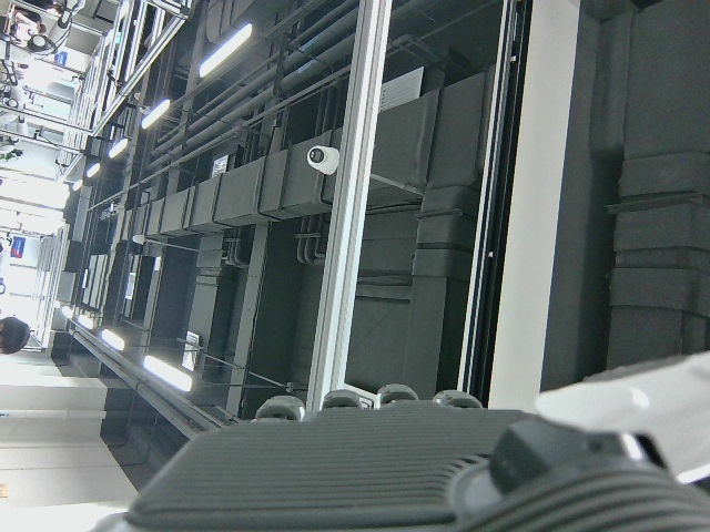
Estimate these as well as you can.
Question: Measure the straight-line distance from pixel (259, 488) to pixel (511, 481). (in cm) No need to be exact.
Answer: About 4 cm

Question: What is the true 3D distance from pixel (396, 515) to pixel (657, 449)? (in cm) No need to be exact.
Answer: About 4 cm

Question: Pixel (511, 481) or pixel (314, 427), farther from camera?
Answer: Pixel (314, 427)

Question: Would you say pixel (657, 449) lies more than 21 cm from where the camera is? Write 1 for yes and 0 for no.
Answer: 0

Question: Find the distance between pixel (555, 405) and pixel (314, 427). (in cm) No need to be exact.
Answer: About 5 cm

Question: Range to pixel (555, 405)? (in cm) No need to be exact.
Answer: About 9 cm

